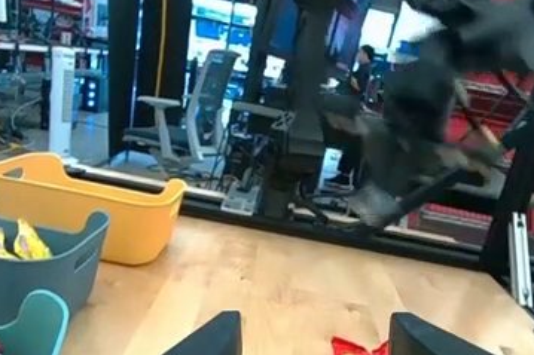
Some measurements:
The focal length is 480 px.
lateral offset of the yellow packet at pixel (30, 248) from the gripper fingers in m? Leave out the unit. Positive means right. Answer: -0.224
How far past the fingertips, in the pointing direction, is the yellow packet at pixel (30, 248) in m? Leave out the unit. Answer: 0.287
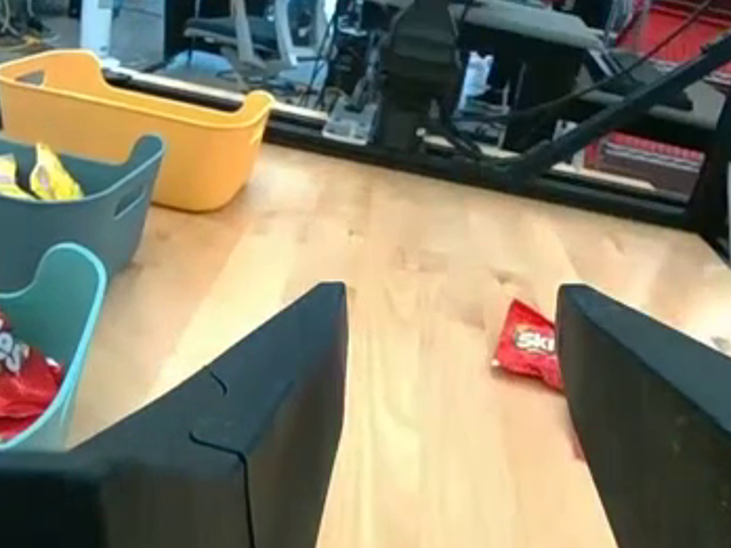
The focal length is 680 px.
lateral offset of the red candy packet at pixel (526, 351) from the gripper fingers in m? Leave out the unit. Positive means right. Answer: 0.068
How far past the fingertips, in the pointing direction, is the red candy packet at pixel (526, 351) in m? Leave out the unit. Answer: 0.278
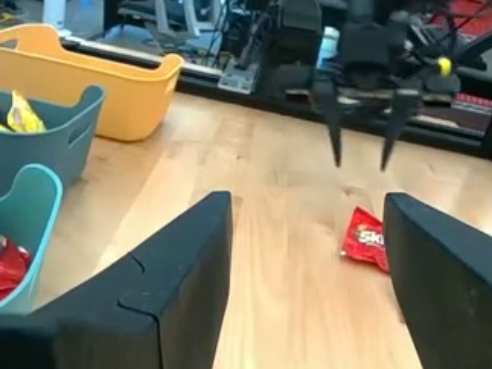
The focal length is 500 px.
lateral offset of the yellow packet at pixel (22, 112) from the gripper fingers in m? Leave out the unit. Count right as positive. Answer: -0.224
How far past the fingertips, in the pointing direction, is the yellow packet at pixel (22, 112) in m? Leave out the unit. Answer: 0.300
